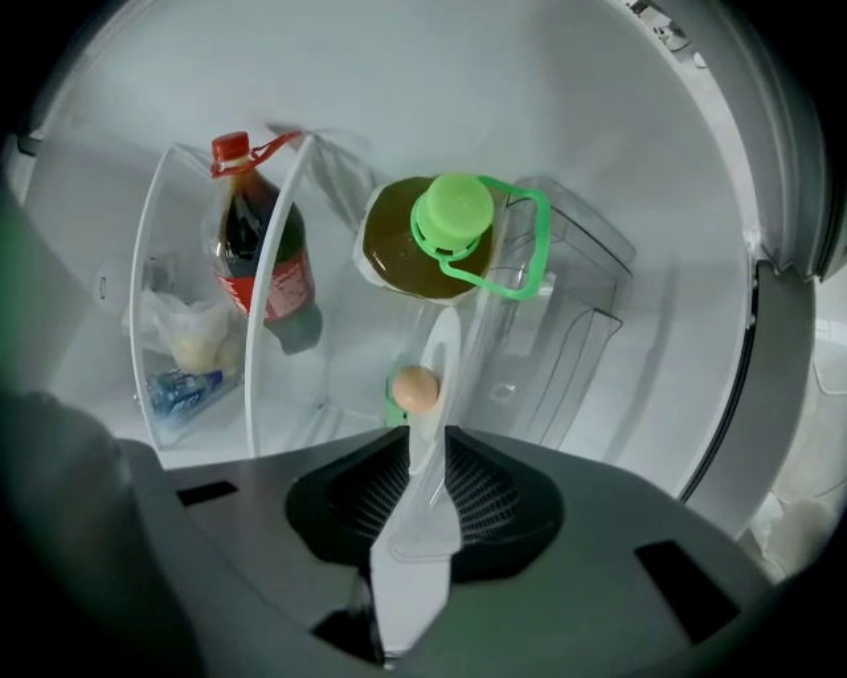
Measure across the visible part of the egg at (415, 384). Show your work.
Physical span ≈ 4.1 cm
Endpoints: (415, 366), (415, 413)
Span in the image = 413 - 366 = 47 px
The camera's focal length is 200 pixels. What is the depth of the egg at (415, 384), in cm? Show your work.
Distance = focal length · physical span / span in the image = 200 · 4.1 / 47 = 17.4 cm
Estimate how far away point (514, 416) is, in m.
0.157
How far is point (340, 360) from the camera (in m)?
0.418
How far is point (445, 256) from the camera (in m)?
0.101
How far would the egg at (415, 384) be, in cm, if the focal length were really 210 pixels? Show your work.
Distance = focal length · physical span / span in the image = 210 · 4.1 / 47 = 18.3 cm
